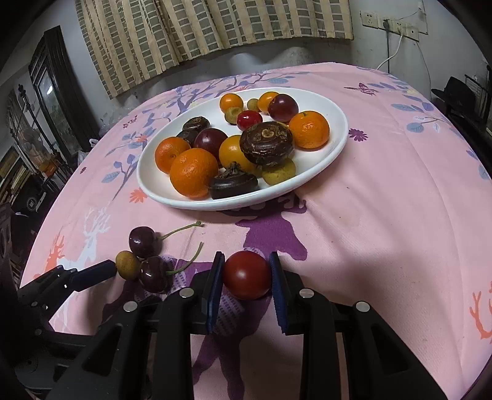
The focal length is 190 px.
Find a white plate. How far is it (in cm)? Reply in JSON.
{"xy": [154, 182], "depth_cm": 19.1}
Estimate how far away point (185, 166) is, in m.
0.151
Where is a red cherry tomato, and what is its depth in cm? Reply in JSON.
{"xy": [246, 275], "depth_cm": 10.5}
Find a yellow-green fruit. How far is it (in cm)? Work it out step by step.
Pixel: (284, 171)
Edges: (263, 178), (295, 166)
Size in the image = sqrt((295 - 263)**2 + (178 - 166)**2) = 34 px
Actual size ~ 2.8 cm
Depth = focal length * actual size / size in the image = 190 * 2.8 / 34 = 15.6 cm
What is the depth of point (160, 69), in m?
0.654
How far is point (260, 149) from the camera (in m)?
0.131
